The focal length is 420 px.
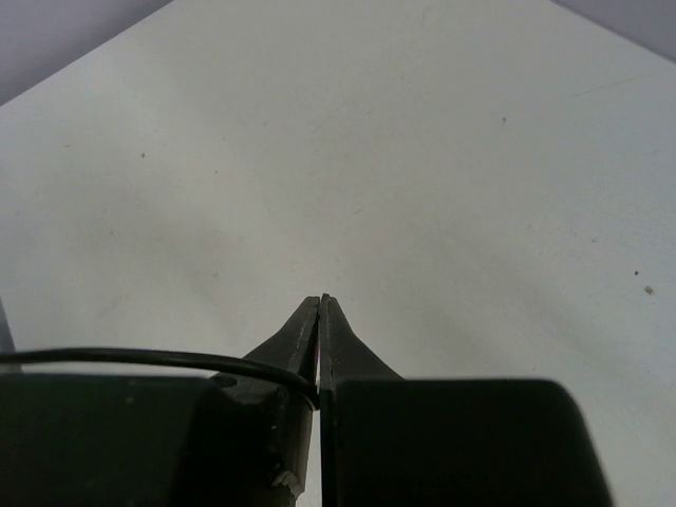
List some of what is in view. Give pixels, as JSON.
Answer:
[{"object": "cord", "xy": [160, 359]}]

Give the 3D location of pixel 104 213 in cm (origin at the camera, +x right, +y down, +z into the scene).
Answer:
(-26.5, -5.2, 46.4)

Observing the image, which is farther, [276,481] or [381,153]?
[381,153]

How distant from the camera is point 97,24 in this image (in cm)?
61.0

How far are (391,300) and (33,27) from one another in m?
0.63

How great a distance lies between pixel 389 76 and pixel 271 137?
153 mm

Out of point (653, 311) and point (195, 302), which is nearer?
point (653, 311)

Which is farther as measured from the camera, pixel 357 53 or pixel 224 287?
pixel 357 53

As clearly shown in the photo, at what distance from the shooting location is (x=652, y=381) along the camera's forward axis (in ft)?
0.98

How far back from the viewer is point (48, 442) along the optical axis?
32 millimetres

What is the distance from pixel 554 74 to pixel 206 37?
1.463 ft

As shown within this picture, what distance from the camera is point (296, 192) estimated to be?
429mm

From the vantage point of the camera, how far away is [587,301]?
0.33 meters

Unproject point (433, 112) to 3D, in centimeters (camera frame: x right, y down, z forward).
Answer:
(10.2, -15.8, 44.1)

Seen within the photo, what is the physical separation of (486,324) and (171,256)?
310mm

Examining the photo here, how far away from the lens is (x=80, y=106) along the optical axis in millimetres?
554

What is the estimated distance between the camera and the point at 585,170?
0.38 m

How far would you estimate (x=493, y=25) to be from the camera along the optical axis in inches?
18.88
